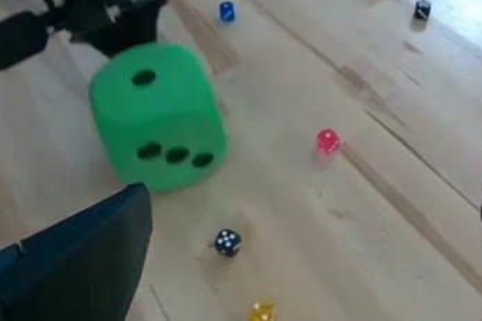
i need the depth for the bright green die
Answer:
roughly 29.0 cm
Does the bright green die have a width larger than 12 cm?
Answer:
nope
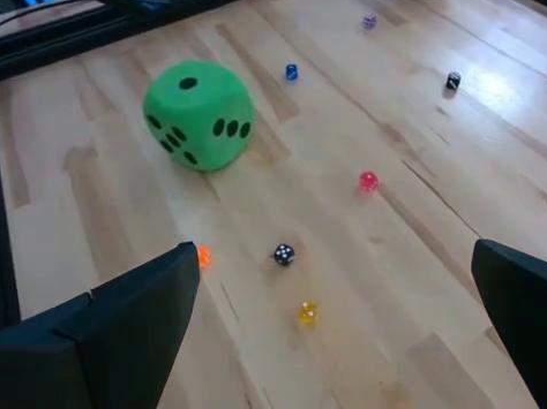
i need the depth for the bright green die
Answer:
roughly 32.7 cm
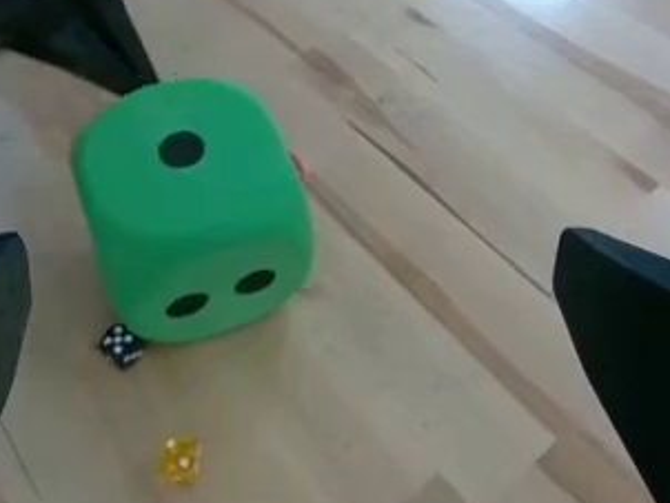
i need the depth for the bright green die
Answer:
roughly 25.6 cm
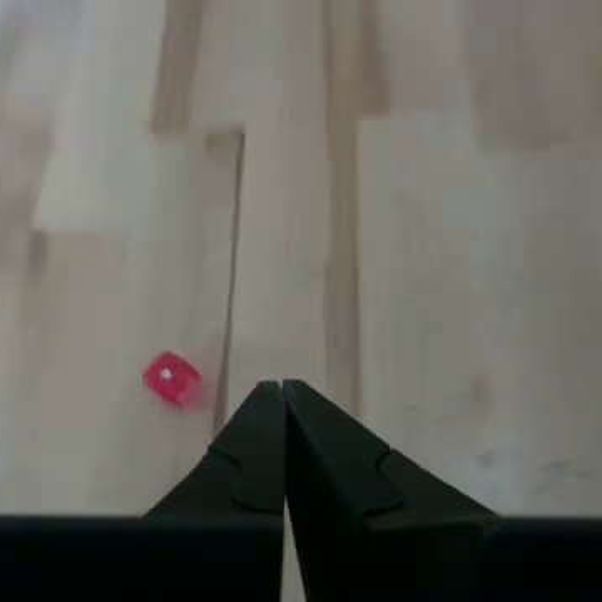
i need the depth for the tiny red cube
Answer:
roughly 18.0 cm
